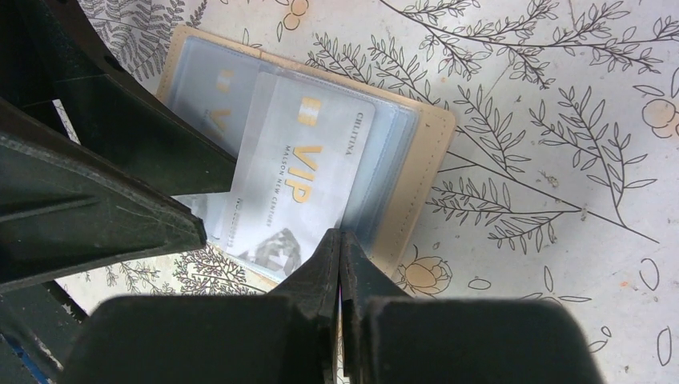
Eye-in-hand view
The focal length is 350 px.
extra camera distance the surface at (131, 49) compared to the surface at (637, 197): 91 mm
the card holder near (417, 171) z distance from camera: 142 mm
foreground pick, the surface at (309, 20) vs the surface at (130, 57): The surface at (309, 20)
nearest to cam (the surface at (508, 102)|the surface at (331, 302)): The surface at (331, 302)
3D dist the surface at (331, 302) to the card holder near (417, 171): 82 mm
